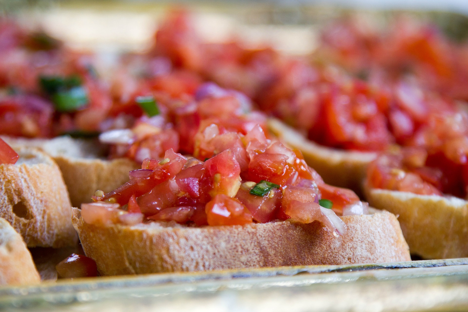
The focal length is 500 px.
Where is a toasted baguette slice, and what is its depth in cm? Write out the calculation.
Position in the image: (239, 245)
Edge pixels: (84, 248), (405, 243)
Size in pixels = √((405 − 84)² + (248 − 243)²) = 321 px
Actual size ≈ 8.5 cm
Depth = focal length × actual size ÷ size in pixels = 500 × 8.5 ÷ 321 = 13.2 cm
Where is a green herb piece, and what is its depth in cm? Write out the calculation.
Position in the image: (58, 83)
Edge pixels: (40, 84), (82, 81)
Size in pixels = √((82 − 40)² + (84 − 81)²) = 42 px
Actual size ≈ 1.7 cm
Depth = focal length × actual size ÷ size in pixels = 500 × 1.7 ÷ 42 = 20.2 cm
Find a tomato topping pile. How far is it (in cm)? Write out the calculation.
Position in the image: (222, 174)
Edge pixels: (81, 207), (350, 190)
Size in pixels = √((350 − 81)² + (207 − 190)²) = 270 px
Actual size ≈ 7.2 cm
Depth = focal length × actual size ÷ size in pixels = 500 × 7.2 ÷ 270 = 13.3 cm
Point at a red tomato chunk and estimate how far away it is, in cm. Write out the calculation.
Position in the image: (76, 267)
Edge pixels: (55, 268), (96, 266)
Size in pixels = √((96 − 55)² + (268 − 266)²) = 41 px
Actual size ≈ 1.1 cm
Depth = focal length × actual size ÷ size in pixels = 500 × 1.1 ÷ 41 = 13.4 cm
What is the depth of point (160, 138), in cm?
16.2
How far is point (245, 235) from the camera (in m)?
0.131
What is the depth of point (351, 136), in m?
0.199
